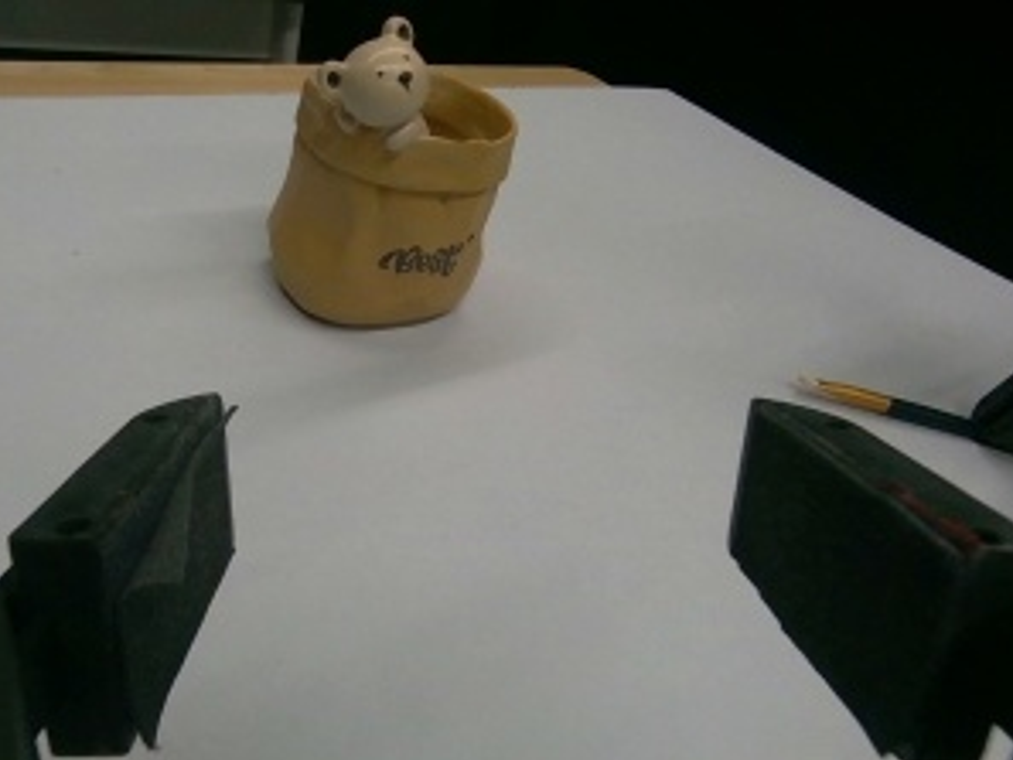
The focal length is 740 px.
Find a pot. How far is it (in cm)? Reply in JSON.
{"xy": [393, 206], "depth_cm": 25.3}
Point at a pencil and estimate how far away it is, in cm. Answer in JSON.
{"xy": [885, 407], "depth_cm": 32.8}
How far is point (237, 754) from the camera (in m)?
0.160
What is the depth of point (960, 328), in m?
0.423
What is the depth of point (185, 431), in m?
0.085
